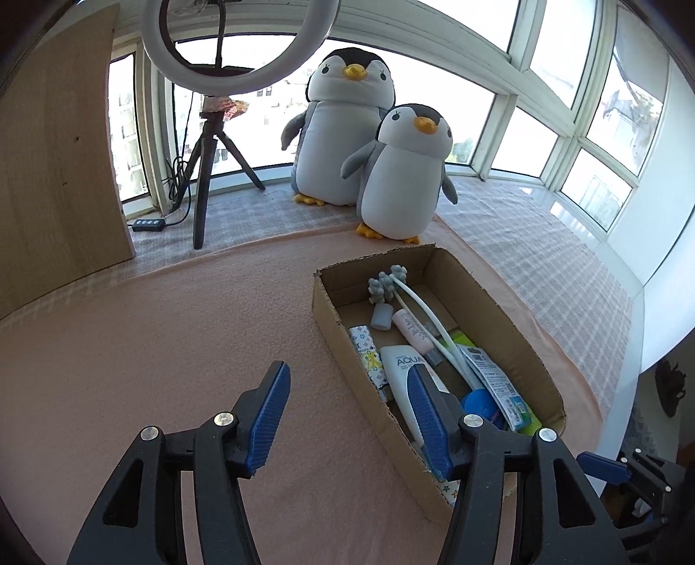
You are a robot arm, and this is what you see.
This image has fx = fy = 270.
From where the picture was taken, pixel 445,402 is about 9 cm away.
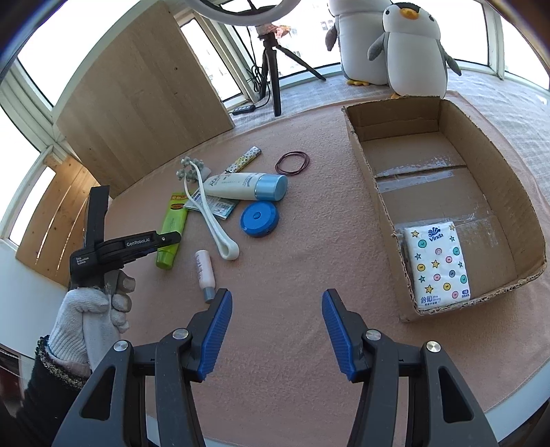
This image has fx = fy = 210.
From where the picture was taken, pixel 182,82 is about 35 cm away.
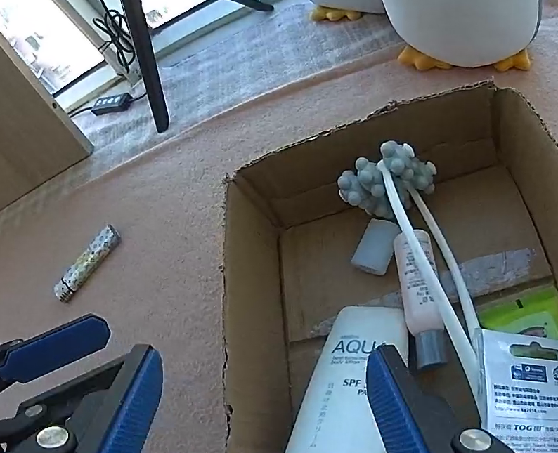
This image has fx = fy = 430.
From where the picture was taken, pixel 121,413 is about 8 cm away.
